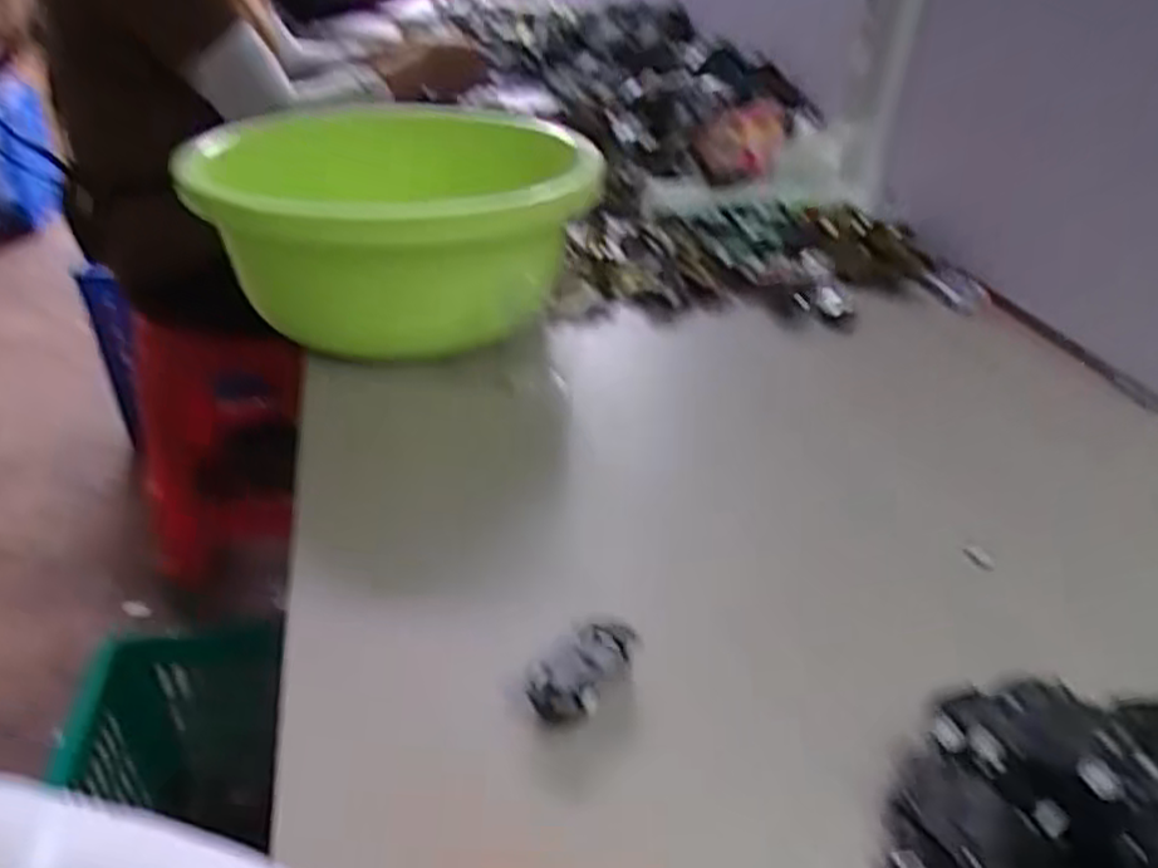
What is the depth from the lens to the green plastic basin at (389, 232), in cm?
69.8
